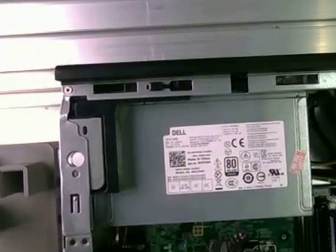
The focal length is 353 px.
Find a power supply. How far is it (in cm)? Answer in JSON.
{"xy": [215, 168], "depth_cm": 22.4}
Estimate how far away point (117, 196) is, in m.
0.221
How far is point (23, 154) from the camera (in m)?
0.371
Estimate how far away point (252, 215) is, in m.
0.224
